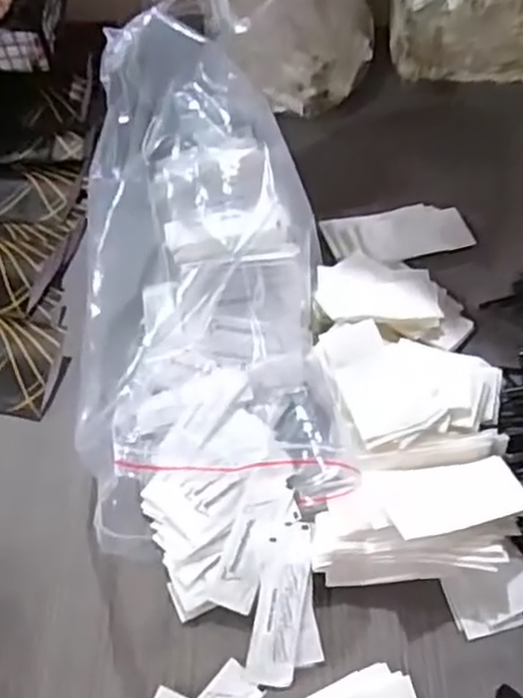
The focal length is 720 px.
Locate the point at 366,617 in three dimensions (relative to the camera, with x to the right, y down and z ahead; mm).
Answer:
(70, 178, 462)

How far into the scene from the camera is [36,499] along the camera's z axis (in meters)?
0.523

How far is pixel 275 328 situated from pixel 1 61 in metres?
0.379

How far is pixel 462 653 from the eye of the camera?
0.445m

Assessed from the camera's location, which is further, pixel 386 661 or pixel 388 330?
pixel 388 330

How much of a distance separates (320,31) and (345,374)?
0.420 meters

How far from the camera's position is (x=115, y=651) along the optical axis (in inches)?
17.87

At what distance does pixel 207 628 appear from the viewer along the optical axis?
1.506ft

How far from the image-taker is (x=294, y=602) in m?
0.453

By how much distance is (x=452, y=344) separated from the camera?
579 mm

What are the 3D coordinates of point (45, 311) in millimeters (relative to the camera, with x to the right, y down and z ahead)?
(-177, -29, 605)

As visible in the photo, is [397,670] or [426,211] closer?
[397,670]

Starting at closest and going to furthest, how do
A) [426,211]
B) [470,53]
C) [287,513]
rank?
[287,513] < [426,211] < [470,53]

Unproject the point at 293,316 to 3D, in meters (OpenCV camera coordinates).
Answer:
(0.025, -0.024, 0.563)

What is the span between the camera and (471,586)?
18.26 inches

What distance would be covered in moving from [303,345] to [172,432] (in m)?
0.122

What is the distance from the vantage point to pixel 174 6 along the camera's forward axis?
0.654 meters

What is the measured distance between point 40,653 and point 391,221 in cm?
45.2

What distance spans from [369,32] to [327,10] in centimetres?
4.9

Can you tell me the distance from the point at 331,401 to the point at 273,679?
19.2 cm

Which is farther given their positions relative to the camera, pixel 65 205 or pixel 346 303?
pixel 65 205

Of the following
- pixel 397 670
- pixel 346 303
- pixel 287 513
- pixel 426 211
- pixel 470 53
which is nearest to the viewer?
pixel 397 670

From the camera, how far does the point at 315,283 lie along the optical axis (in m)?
0.598
